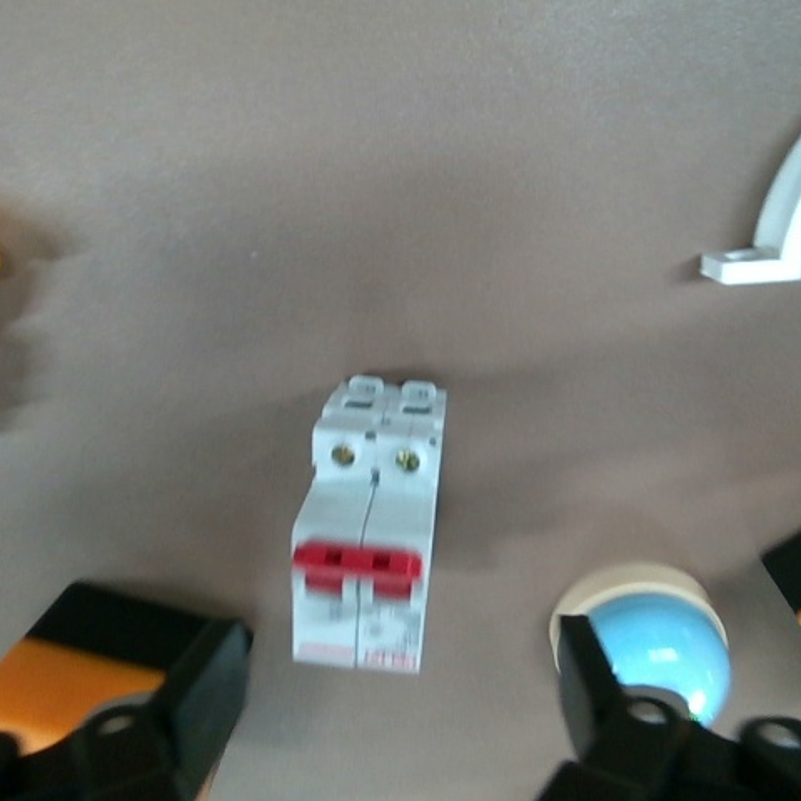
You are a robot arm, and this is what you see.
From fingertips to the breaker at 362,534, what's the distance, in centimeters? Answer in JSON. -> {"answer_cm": 2.8}
